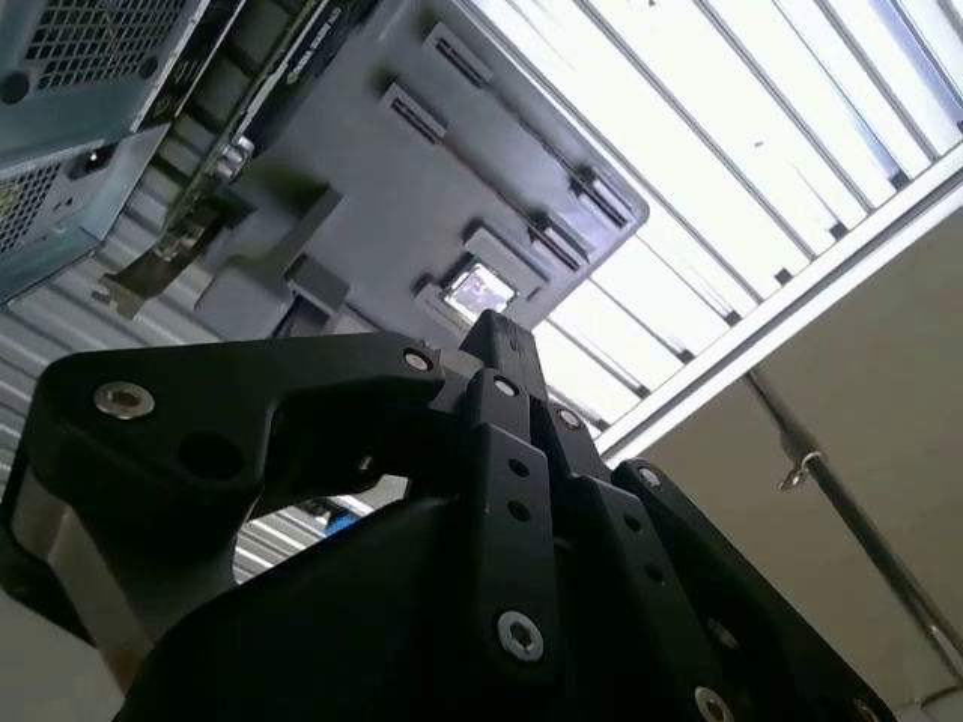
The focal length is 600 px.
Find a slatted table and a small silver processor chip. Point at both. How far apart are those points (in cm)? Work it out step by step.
Slatted table: at (723, 167), depth ≈ 34.2 cm
Small silver processor chip: at (479, 288), depth ≈ 36.1 cm
Gap in the image plane ≈ 15.6 cm
Depth gap = 36.1 - 34.2 = 1.9 cm
Total distance = √(gap in the image plane² + depth gap²) = √(15.6² + 1.9²) = 15.7 cm
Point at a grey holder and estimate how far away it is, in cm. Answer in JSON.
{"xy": [384, 197], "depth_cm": 34.4}
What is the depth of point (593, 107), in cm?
32.6
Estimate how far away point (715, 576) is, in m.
0.096
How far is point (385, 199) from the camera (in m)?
0.345
